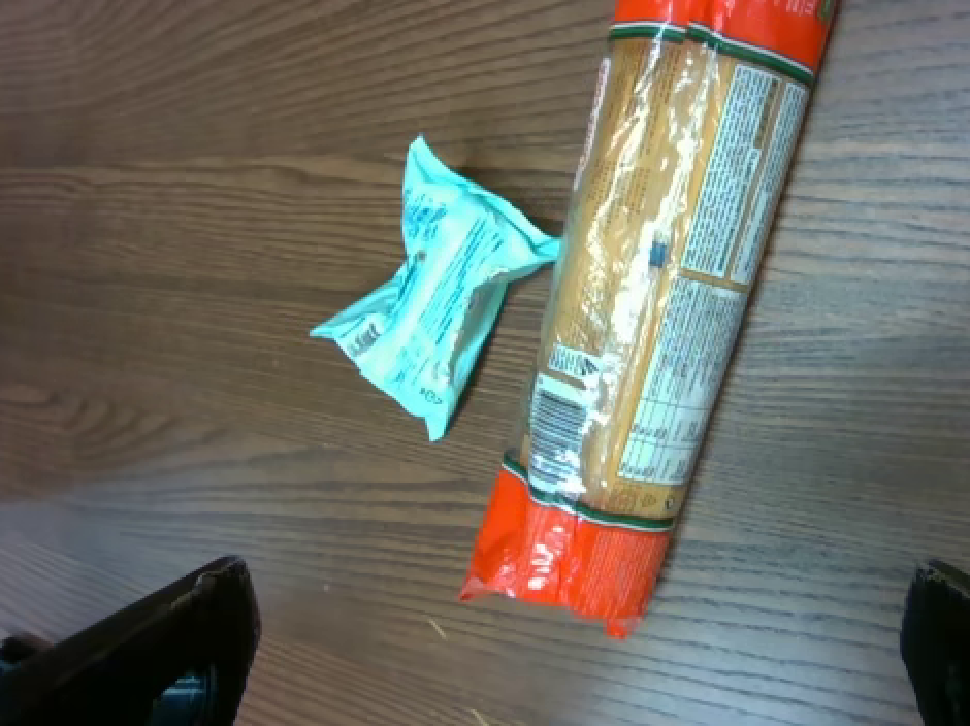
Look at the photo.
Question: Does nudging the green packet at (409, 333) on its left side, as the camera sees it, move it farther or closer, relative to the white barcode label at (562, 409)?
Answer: closer

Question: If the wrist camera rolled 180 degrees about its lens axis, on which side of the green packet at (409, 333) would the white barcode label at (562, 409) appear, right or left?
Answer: left

